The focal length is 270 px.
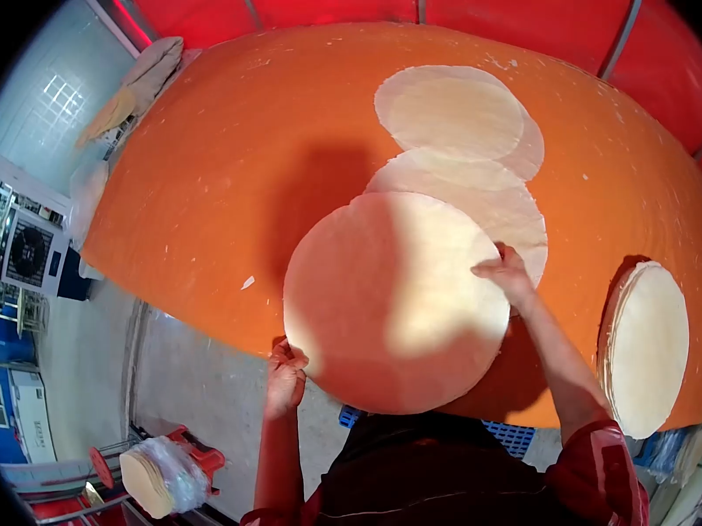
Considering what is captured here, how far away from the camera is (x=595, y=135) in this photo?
489 millimetres

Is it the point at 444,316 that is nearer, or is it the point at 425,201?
the point at 444,316

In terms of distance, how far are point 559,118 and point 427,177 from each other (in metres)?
0.504

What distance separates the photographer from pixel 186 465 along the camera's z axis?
41.04 inches

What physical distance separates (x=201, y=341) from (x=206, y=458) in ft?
2.665

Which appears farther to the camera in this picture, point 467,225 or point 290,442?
point 467,225

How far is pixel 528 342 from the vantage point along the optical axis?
0.377m

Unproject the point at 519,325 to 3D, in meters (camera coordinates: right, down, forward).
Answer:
(0.293, 0.106, 0.393)

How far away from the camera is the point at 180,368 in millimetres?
1501

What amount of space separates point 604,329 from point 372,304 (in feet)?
1.570

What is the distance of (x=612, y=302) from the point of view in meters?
0.350

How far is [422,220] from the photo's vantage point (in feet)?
1.511

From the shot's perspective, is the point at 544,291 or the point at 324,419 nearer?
the point at 544,291

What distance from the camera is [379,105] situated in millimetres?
571

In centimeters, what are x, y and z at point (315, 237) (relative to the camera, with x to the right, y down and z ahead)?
(-6.3, -4.6, 48.0)

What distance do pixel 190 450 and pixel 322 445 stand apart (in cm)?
93.9

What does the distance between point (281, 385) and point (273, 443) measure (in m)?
0.088

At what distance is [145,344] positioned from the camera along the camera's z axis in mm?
1632

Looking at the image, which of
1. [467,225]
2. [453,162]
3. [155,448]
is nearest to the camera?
[467,225]

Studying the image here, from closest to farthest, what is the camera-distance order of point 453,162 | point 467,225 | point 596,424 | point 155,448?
point 596,424, point 467,225, point 453,162, point 155,448

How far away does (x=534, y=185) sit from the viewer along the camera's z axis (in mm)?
462

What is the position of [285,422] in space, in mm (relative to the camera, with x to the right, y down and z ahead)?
(-97, 224, 326)

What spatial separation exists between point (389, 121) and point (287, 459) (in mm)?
680
